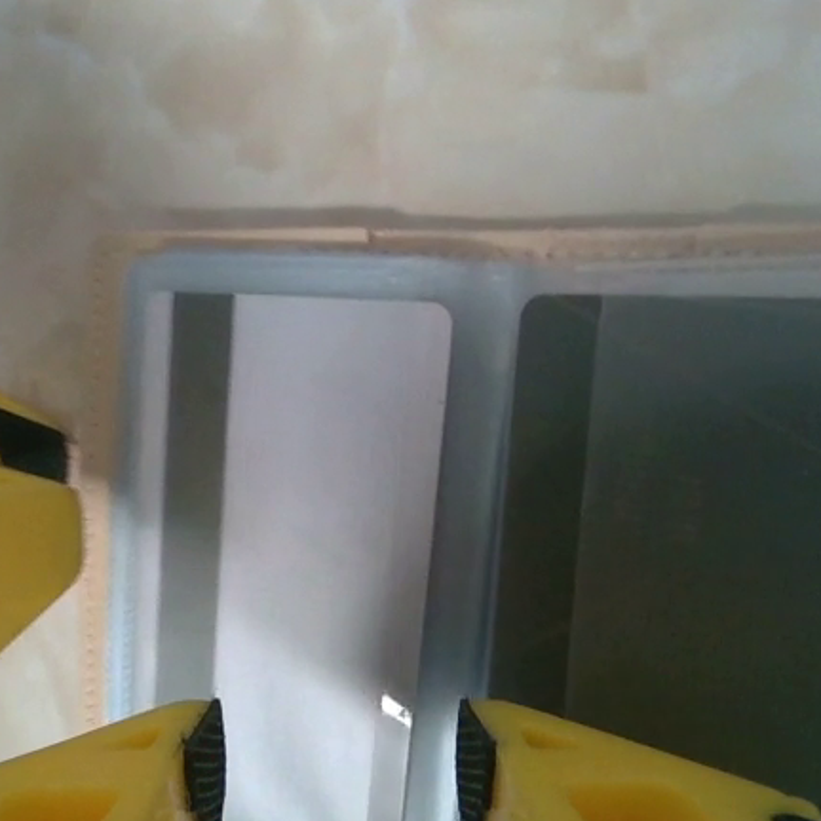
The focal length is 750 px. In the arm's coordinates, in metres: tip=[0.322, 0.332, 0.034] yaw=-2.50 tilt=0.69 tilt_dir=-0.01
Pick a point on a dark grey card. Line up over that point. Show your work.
Dark grey card: pixel (717, 542)
Spot straight below the gripper: (417, 686)
Error right in the image ≈ 0.039 m
Error up in the image ≈ 0.024 m
Image right, in the arm's axes = (cos(yaw), sin(yaw)) = (cos(-2.50), sin(-2.50)) = (-0.801, -0.598)
Image up, in the arm's axes = (-sin(yaw), cos(yaw)) = (0.598, -0.801)
Move = error right × image right + error up × image up = 0.039 × (-0.801, -0.598) + 0.024 × (0.598, -0.801) = (-0.017, -0.043) m
New position = tip + move = (0.322, 0.332) + (-0.017, -0.043) = (0.305, 0.289) m
Distance to move = √((-0.017)² + (-0.043)²) = 0.046 m
Lined up to begin with (within 0.02 m)? 0.046 ≥ 0.02, so no
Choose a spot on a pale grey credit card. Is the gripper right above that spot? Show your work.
Pale grey credit card: pixel (318, 542)
Spot straight below the gripper: (417, 686)
Error right in the image ≈ -0.018 m
Error up in the image ≈ 0.020 m
Image right, in the arm's axes = (cos(yaw), sin(yaw)) = (cos(-2.50), sin(-2.50)) = (-0.801, -0.598)
Image up, in the arm's axes = (-sin(yaw), cos(yaw)) = (0.598, -0.801)
Move = error right × image right + error up × image up = -0.018 × (-0.801, -0.598) + 0.020 × (0.598, -0.801) = (0.026, -0.005) m
New position = tip + move = (0.322, 0.332) + (0.026, -0.005) = (0.348, 0.327) m
Distance to move = √(0.026² + (-0.005)²) = 0.026 m
Lined up (within 0.02 m)? 0.026 ≥ 0.02, so no
